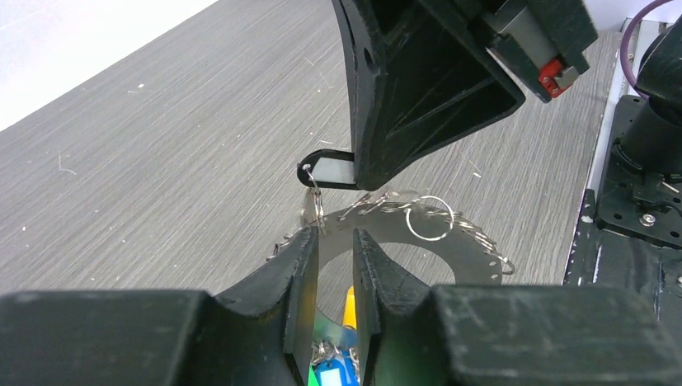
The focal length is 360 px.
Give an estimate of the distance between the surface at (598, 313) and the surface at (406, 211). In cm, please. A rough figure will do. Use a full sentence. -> The Euclidean distance from the surface at (598, 313) to the surface at (406, 211) measures 14 centimeters.
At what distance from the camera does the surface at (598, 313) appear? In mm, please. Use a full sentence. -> Along the camera's viewing axis, the surface at (598, 313) is 33 millimeters out.
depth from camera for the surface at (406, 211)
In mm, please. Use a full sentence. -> The range from the camera to the surface at (406, 211) is 173 millimeters.
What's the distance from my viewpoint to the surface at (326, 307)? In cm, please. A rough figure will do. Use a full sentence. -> Along the camera's viewing axis, the surface at (326, 307) is 29 centimeters out.
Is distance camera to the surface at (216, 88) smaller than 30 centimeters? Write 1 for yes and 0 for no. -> 0
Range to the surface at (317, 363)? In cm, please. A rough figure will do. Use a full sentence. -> Seen from the camera, the surface at (317, 363) lies at a depth of 26 centimeters.
